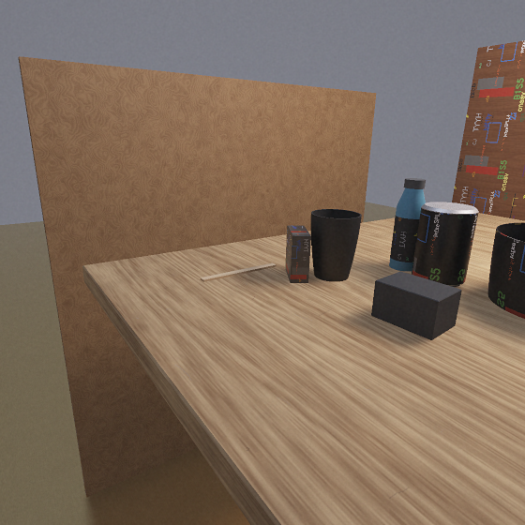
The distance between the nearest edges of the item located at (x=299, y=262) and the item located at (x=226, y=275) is 18 mm.
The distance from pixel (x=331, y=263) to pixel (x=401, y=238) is 134 mm.
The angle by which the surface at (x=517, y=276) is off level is 86 deg.
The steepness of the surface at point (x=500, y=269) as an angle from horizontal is 86 deg.
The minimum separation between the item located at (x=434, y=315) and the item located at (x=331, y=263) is 88 mm.
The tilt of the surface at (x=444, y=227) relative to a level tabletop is 90 deg.
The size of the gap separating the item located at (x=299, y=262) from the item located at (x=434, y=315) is 119 mm.
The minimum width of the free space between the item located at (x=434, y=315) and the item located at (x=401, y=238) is 140 mm.
